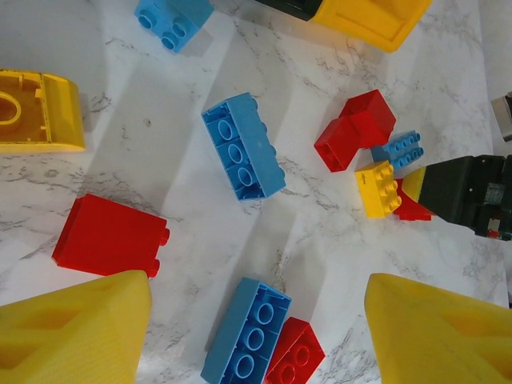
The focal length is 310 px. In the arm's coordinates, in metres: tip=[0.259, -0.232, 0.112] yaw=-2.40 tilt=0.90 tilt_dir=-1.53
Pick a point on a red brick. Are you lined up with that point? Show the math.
Red brick: at (295, 352)
Spot straight below the gripper: (162, 264)
Gap right in the picture ≈ 0.095 m
Gap up in the picture ≈ -0.063 m
Picture right, in the arm's axes = (cos(yaw), sin(yaw)) = (cos(-2.40), sin(-2.40)) = (-0.737, -0.675)
Picture up, in the arm's axes = (-sin(yaw), cos(yaw)) = (0.675, -0.737)
Move = gap right * picture right + gap up * picture up = 0.095 * (-0.737, -0.675) + (-0.063) * (0.675, -0.737) = (-0.113, -0.018) m
New position = tip + move = (0.259, -0.232) + (-0.113, -0.018) = (0.146, -0.250) m
Length of the move = sqrt((-0.113)^2 + (-0.018)^2) = 0.114 m
Lined up (within 0.02 m)? 0.114 >= 0.02, so no
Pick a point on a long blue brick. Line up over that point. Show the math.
Long blue brick: at (249, 340)
Spot straight below the gripper: (162, 264)
Gap right in the picture ≈ 0.061 m
Gap up in the picture ≈ -0.050 m
Picture right, in the arm's axes = (cos(yaw), sin(yaw)) = (cos(-2.40), sin(-2.40)) = (-0.737, -0.675)
Picture up, in the arm's axes = (-sin(yaw), cos(yaw)) = (0.675, -0.737)
Move = gap right * picture right + gap up * picture up = 0.061 * (-0.737, -0.675) + (-0.050) * (0.675, -0.737) = (-0.079, -0.004) m
New position = tip + move = (0.259, -0.232) + (-0.079, -0.004) = (0.180, -0.236) m
Length of the move = sqrt((-0.079)^2 + (-0.004)^2) = 0.079 m
Already lined up (within 0.02 m)? 0.079 >= 0.02, so no
